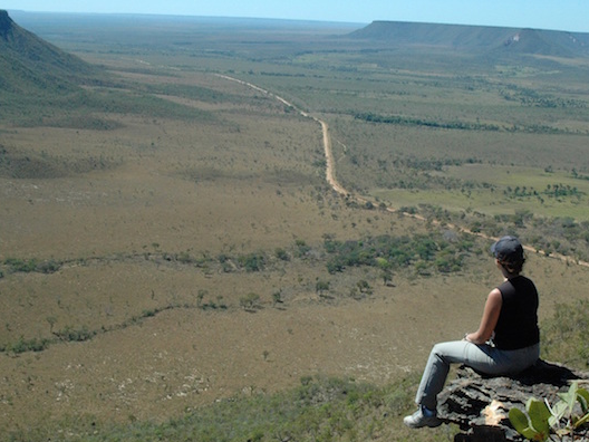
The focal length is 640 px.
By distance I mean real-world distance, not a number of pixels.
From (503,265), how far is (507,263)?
0.03m

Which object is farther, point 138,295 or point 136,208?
point 136,208

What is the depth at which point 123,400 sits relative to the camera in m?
16.3

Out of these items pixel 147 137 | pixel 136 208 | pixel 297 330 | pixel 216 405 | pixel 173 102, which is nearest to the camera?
pixel 216 405

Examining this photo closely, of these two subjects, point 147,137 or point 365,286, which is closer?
point 365,286

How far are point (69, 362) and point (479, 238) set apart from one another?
69.5ft

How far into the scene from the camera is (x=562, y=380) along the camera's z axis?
482cm

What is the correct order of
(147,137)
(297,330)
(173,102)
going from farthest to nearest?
(173,102), (147,137), (297,330)

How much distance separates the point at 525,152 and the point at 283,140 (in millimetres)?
23543

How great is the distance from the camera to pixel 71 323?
20656 mm

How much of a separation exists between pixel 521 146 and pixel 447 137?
740cm

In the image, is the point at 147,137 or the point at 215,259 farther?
the point at 147,137

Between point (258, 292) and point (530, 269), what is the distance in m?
11.5

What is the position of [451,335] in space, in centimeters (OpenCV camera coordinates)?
(497, 362, 2036)

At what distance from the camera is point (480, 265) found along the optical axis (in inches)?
1112

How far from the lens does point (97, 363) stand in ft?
59.4

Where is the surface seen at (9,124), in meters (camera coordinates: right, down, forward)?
(-23.07, -7.83, 52.86)

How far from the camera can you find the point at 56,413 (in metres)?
15.5

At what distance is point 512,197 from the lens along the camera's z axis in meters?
44.0

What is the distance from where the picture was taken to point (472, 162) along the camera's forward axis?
55892mm

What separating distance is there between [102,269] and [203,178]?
18731 millimetres

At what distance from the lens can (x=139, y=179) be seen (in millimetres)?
41302

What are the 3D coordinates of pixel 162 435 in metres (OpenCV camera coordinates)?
(-2.82, 4.58, 13.95)
